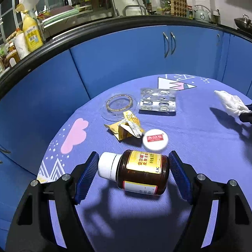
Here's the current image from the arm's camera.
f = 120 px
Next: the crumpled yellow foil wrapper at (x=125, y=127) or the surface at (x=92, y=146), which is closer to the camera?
crumpled yellow foil wrapper at (x=125, y=127)
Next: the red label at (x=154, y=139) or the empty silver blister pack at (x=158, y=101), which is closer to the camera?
red label
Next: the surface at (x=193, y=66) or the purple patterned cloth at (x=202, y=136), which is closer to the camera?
purple patterned cloth at (x=202, y=136)
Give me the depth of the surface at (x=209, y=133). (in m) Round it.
0.17
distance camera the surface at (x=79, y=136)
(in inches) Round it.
9
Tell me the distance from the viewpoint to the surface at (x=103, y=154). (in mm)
119
